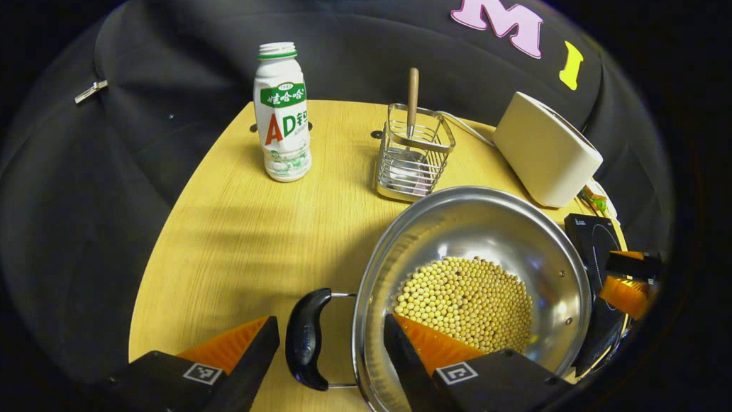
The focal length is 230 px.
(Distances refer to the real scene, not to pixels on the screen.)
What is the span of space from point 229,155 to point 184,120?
38.6 centimetres

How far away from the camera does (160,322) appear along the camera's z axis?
12.0cm

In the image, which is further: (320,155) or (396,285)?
(320,155)

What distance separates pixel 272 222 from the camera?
23.3 centimetres

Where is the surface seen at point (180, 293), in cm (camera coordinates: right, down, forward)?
(-17.6, 9.6, 14.9)

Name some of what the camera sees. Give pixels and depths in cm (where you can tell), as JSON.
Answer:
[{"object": "steel pot", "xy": [518, 237], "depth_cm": 22.5}, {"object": "wire rack", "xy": [413, 152]}, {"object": "milk bottle", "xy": [281, 121], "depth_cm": 20.7}]

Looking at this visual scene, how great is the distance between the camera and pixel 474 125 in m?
0.519

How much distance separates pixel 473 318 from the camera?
0.605 ft

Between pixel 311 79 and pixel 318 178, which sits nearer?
pixel 318 178

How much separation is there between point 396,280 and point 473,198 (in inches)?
4.54

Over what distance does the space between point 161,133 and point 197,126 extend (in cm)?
11.6

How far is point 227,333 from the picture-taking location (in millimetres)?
91

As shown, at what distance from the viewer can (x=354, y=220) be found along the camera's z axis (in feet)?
0.838

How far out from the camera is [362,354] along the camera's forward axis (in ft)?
0.334

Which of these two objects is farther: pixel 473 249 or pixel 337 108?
pixel 337 108

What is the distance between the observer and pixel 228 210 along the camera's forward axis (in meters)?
0.232

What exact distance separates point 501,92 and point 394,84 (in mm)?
366

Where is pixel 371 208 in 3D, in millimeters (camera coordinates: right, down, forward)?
(7, 3, 273)
